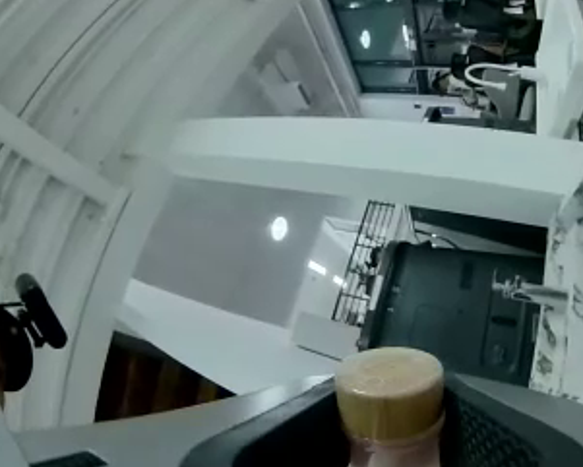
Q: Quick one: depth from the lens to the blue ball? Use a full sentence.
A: I can't answer that: there isn't a blue ball in the photo.
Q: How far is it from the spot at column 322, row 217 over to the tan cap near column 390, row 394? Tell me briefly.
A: Estimated: 5728 millimetres.
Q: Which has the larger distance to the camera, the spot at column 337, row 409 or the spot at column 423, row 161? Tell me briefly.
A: I'd go with the spot at column 423, row 161.
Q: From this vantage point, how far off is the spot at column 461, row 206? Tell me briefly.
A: Roughly 879 millimetres from the viewpoint.
